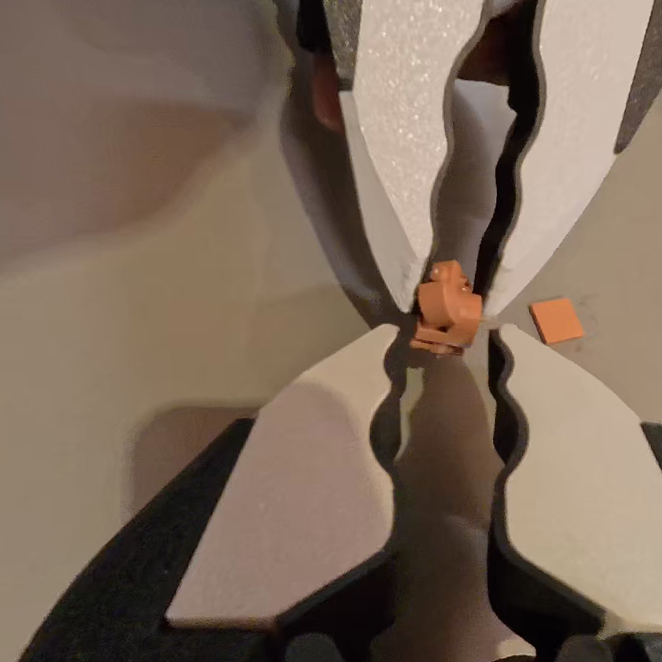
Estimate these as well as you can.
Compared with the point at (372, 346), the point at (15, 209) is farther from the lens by 3.0 inches.
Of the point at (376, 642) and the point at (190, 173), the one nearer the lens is the point at (376, 642).
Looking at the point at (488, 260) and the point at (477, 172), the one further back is the point at (477, 172).
